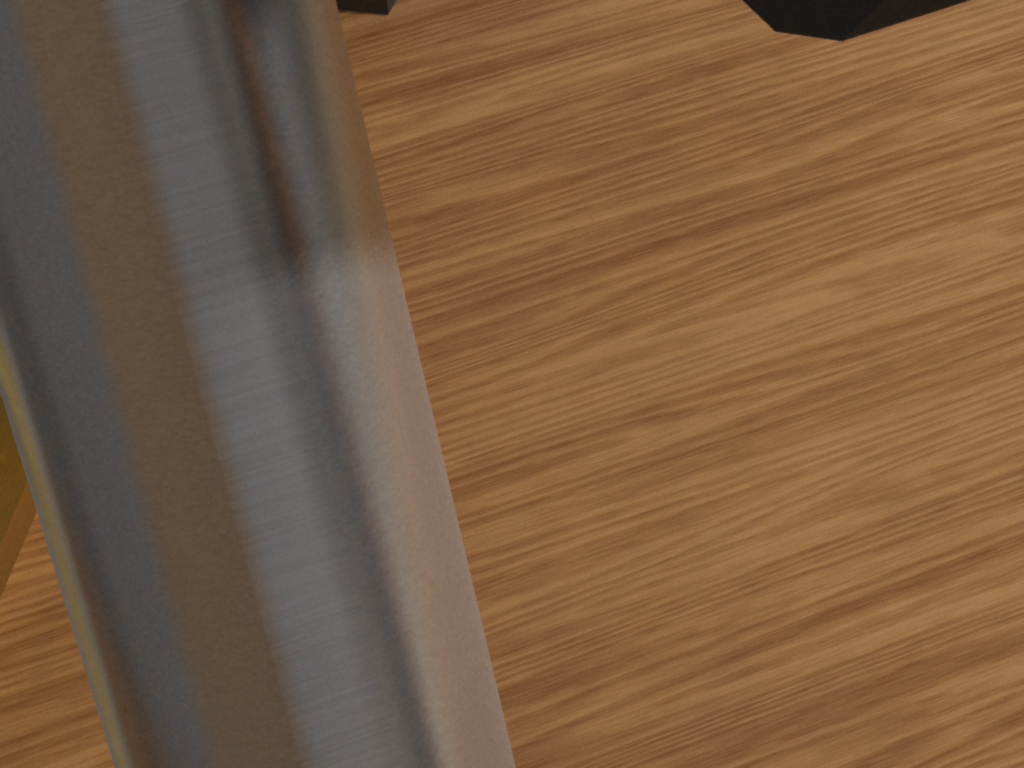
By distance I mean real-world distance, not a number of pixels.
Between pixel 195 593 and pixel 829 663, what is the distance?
14.03 inches

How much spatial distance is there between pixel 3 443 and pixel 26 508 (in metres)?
0.025

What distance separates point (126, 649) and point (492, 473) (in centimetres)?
38.6

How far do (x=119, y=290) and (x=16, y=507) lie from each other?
1.322ft

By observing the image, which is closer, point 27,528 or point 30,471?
point 30,471

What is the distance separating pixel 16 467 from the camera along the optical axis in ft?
2.459

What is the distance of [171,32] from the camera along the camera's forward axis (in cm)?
33.6

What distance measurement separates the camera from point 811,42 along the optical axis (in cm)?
93.1

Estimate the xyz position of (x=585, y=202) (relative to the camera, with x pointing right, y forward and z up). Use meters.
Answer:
(0.026, 0.861, 0.064)

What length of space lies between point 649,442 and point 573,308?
0.235 ft

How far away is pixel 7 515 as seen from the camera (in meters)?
0.734

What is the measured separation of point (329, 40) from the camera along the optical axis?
358mm

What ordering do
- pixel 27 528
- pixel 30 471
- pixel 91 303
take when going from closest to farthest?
pixel 91 303 → pixel 30 471 → pixel 27 528

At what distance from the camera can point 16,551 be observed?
73.9cm

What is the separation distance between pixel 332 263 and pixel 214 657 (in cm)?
6.3

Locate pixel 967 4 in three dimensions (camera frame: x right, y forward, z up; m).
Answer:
(0.177, 0.946, 0.147)

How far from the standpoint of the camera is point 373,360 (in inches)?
14.45

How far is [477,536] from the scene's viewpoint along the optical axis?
29.02 inches

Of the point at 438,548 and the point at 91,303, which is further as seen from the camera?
the point at 438,548

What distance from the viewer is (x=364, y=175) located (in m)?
0.367

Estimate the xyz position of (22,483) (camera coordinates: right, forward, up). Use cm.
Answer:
(-14.9, 74.4, -3.0)

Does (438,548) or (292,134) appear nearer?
(292,134)

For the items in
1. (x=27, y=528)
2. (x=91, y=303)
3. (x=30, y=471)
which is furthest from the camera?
(x=27, y=528)
